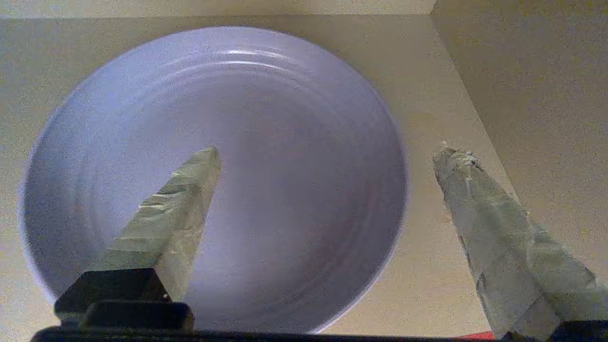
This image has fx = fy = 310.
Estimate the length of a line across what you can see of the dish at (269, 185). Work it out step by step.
True size ≈ 21.4 cm
Edge pixels: (43, 135), (403, 216)
Size in the image = √((403 - 43)² + (216 - 135)²) = 369 px
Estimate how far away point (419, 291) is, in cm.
17.2
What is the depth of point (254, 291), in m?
0.169
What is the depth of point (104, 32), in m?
0.254
